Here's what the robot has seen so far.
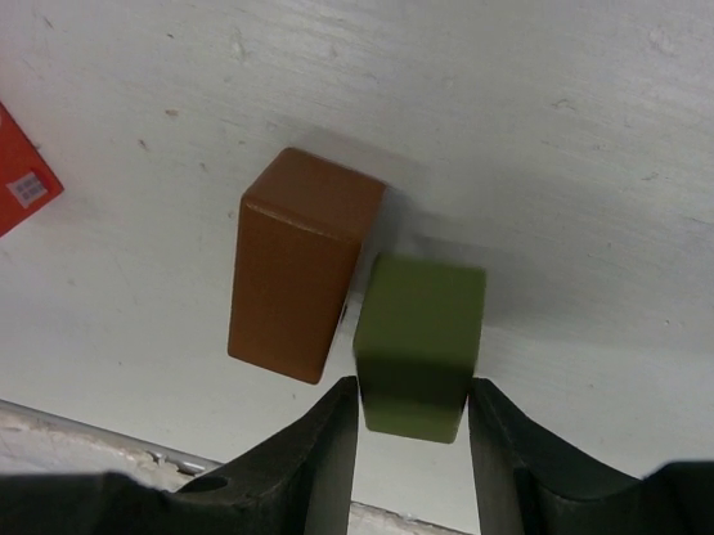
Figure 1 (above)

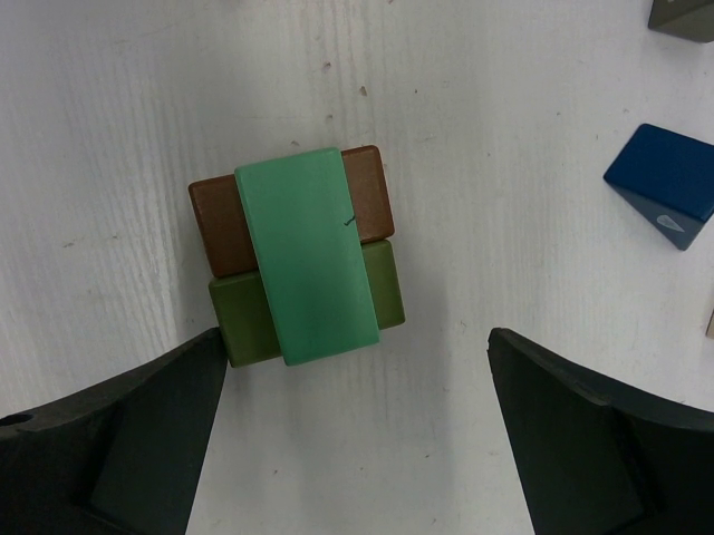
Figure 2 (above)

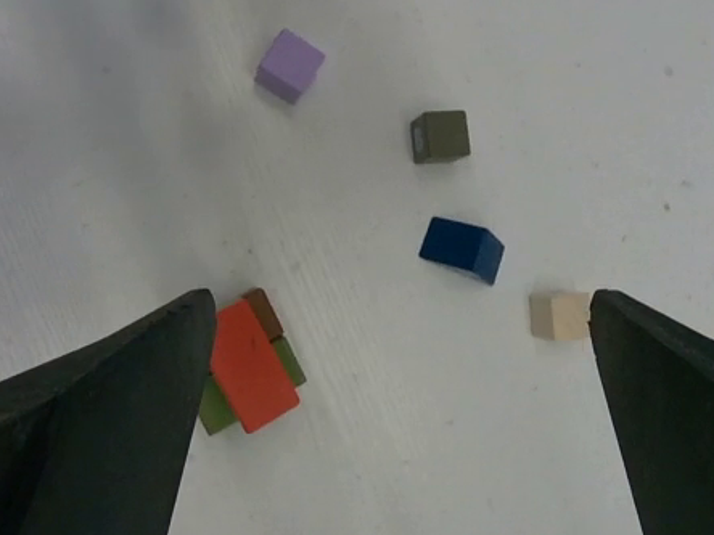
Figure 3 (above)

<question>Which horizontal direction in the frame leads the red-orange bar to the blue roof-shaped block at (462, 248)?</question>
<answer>Right</answer>
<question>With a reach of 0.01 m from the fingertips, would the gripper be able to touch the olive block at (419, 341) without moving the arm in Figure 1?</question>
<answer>No</answer>
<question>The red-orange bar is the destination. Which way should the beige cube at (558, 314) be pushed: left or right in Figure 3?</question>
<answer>Left</answer>
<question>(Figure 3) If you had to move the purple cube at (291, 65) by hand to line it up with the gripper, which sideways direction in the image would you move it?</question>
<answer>Right</answer>
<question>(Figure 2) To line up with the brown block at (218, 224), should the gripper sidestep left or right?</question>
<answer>Left</answer>
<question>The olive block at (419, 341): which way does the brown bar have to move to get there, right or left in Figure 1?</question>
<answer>Right</answer>
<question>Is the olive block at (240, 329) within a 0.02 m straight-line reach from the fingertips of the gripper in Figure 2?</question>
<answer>No</answer>
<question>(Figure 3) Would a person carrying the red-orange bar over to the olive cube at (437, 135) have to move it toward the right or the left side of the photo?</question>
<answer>Right</answer>
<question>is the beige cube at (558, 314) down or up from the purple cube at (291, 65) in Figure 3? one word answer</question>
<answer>Down</answer>
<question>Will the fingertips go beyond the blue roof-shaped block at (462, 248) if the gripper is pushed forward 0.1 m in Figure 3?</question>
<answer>No</answer>
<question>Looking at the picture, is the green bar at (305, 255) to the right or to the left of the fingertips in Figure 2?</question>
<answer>Left</answer>
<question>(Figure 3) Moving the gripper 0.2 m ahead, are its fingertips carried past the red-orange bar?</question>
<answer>Yes</answer>
